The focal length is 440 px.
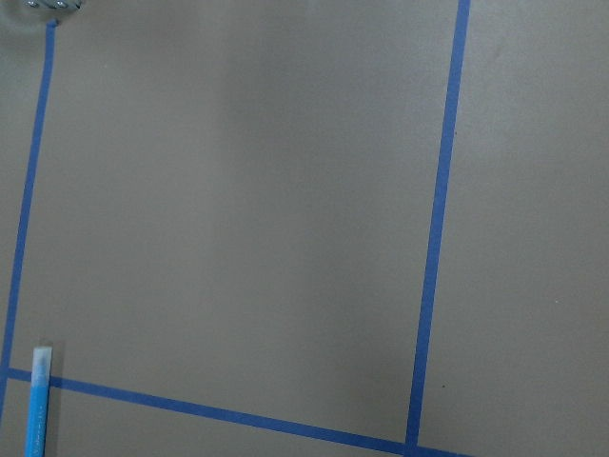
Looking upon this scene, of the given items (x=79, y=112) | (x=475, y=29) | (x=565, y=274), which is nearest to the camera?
(x=565, y=274)

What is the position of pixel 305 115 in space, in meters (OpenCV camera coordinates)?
(0.001, -0.102, 0.402)

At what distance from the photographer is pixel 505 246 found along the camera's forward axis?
1.202ft

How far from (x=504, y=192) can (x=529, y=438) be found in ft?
0.657

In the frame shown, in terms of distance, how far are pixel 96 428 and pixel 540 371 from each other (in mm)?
398

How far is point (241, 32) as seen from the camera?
418 millimetres

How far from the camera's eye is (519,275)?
14.29 inches

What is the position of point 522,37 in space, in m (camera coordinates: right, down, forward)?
(0.187, -0.162, 0.376)

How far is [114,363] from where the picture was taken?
16.30 inches

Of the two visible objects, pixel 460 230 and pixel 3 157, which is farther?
pixel 3 157

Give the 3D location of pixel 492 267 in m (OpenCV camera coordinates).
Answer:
(0.157, 0.034, 0.367)

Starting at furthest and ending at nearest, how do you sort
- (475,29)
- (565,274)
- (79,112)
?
(79,112) → (475,29) → (565,274)

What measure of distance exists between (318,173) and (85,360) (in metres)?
0.284

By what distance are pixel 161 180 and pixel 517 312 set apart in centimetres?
33.8

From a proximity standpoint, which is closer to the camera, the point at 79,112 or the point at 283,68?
the point at 283,68

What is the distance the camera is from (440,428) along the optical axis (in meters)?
0.364

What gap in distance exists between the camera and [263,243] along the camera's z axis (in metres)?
0.400

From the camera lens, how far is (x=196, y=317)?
405 mm

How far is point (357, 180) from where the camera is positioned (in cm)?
39.0

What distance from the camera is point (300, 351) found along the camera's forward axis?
0.387 metres

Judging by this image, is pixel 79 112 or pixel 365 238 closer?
pixel 365 238

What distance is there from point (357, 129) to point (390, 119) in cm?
3.0

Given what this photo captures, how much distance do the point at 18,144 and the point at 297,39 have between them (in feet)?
0.994
